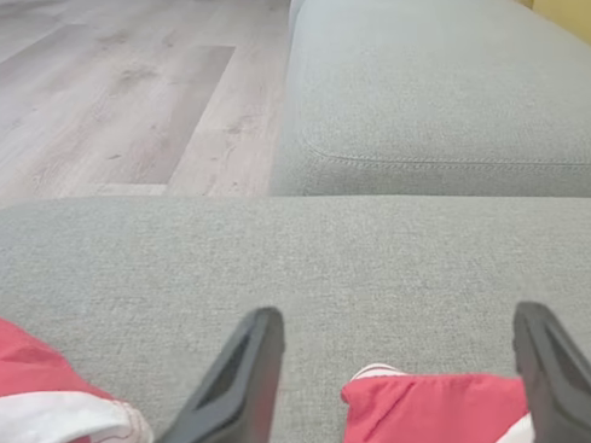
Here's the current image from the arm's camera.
is the spot at pixel (303, 322) closer than 60cm to the camera
Reply YES or NO.
YES

How much further from the camera does the spot at pixel (16, 59) appear to be than the spot at pixel (484, 283)? In cm, please.
186.3

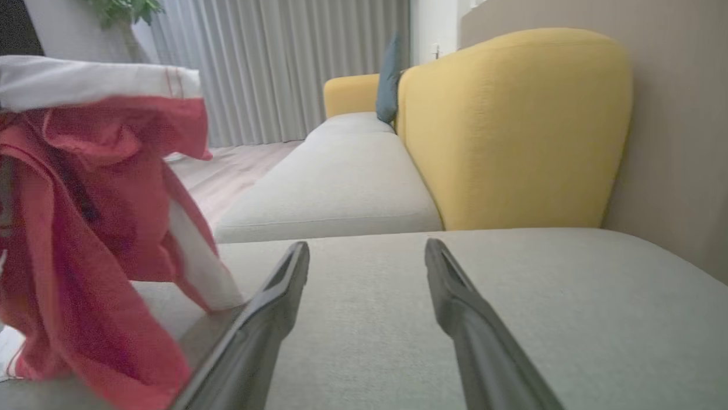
is the spot at pixel (535, 177) closer than 100cm to the camera
Reply YES or NO.
YES

How much further from the camera does the spot at pixel (269, 96) appear to be than the light wood floor at pixel (234, 167)? In cm, please.
93.8

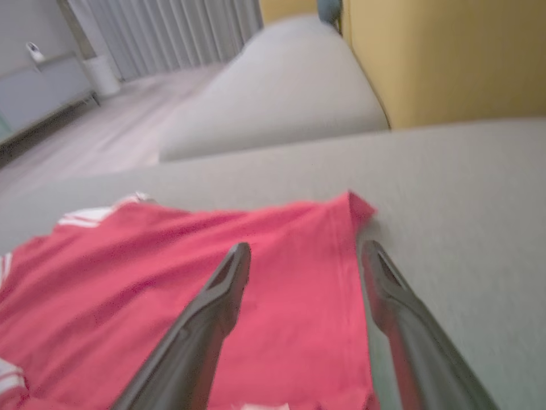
is the spot at pixel (89, 291) closer than 19cm to the camera
Reply YES or NO.
NO

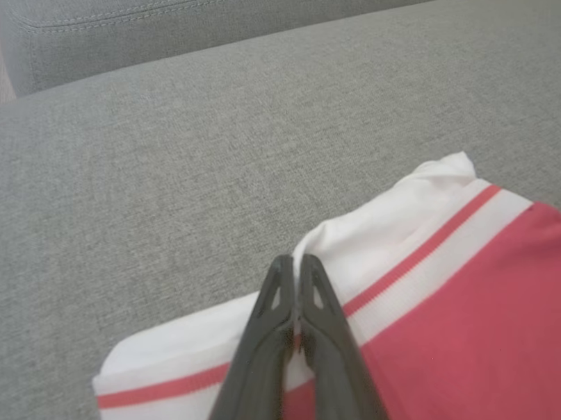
is the white-trimmed sleeve at pixel (407, 248) closer than 8cm to the camera
Reply YES or NO.
NO

